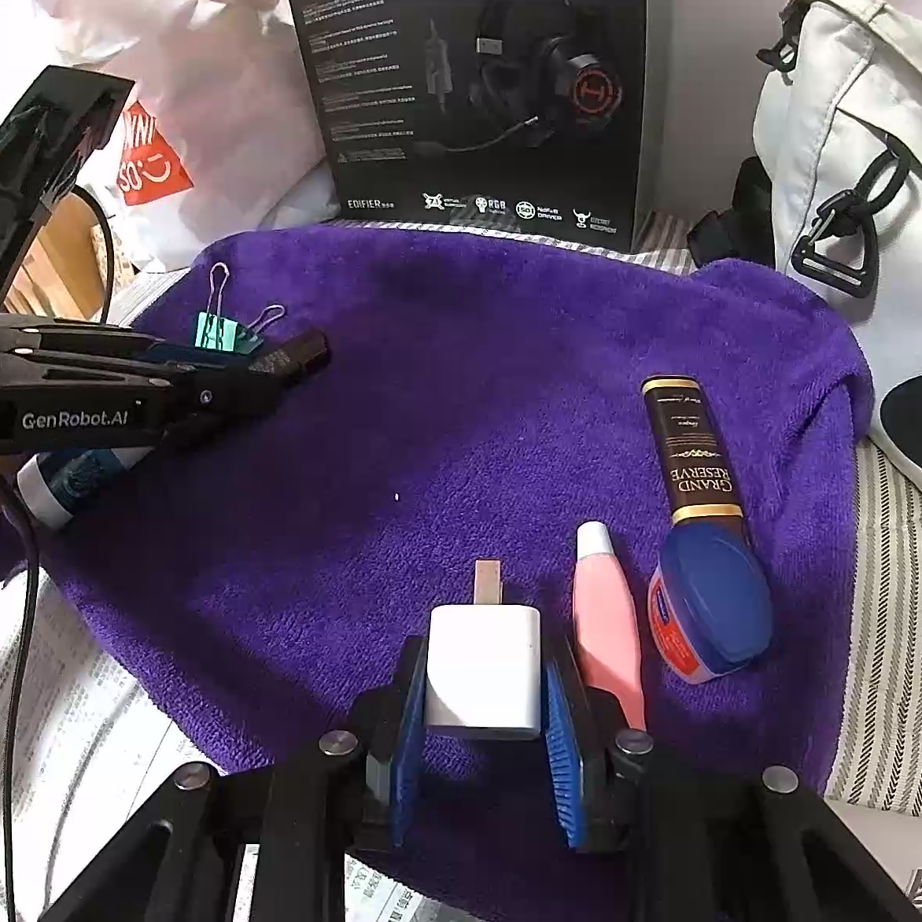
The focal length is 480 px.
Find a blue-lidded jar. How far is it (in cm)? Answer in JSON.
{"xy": [712, 607], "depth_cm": 9.6}
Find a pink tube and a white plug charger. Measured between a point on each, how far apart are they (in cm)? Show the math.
Pink tube: at (606, 615), depth ≈ 11.9 cm
White plug charger: at (485, 670), depth ≈ 10.3 cm
Difference in the image plane ≈ 3.2 cm
Depth difference = 11.9 - 10.3 = 1.6 cm
Total distance = √(difference in the image plane² + depth difference²) = √(3.2² + 1.6²) = 3.6 cm
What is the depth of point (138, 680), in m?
0.10
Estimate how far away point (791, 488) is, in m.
0.13
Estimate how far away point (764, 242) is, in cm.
21.5
